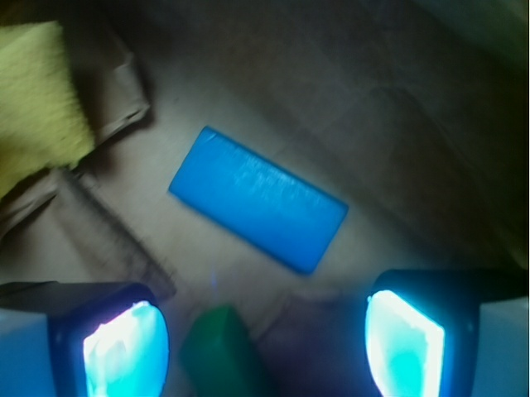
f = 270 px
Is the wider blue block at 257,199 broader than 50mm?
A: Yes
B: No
B
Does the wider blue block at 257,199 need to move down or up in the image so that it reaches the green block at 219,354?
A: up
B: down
B
